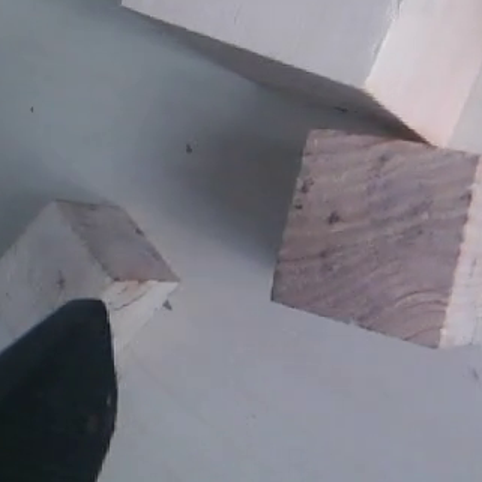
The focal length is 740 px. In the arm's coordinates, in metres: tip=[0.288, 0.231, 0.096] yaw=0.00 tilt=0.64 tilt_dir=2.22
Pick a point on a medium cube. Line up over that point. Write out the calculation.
Medium cube: at (383, 234)
Going straight down, the gripper lands at: (441, 316)
Gap right in the picture ≈ -0.015 m
Gap up in the picture ≈ 0.020 m
Picture right, in the arm's axes = (cos(yaw), sin(yaw)) = (cos(0.00), sin(0.00)) = (1.000, 0.000)
Picture up, in the arm's axes = (-sin(yaw), cos(yaw)) = (0.000, 1.000)
Move = gap right × picture right + gap up × picture up = -0.015 × (1.000, 0.000) + 0.020 × (0.000, 1.000) = (-0.015, 0.020) m
Target = tip + move = (0.288, 0.231) + (-0.015, 0.020) = (0.273, 0.251) m
Length of the move = √((-0.015)² + 0.020²) = 0.025 m
Lined up before the move (within 0.02 m)? 0.025 ≥ 0.02, so no
